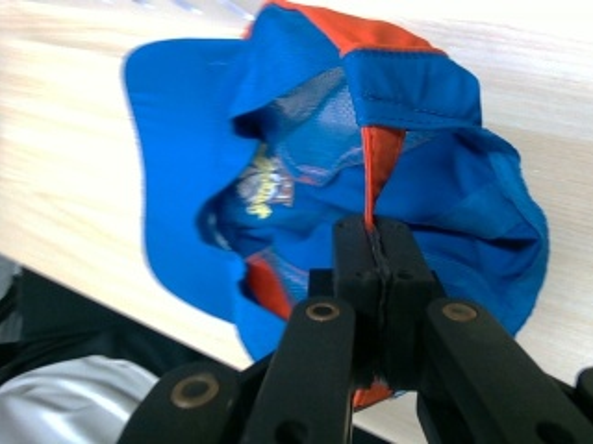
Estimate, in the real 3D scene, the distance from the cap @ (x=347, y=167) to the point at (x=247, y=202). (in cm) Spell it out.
Seven centimetres.
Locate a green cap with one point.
No green cap visible.
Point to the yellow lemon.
Yellow lemon not visible.
